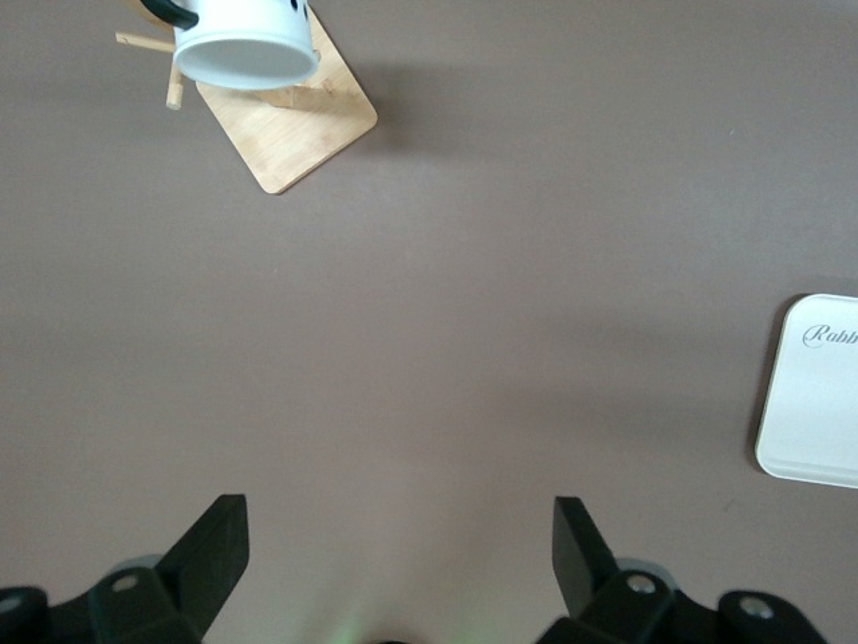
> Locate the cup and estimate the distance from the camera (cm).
<248, 39>, 32 centimetres
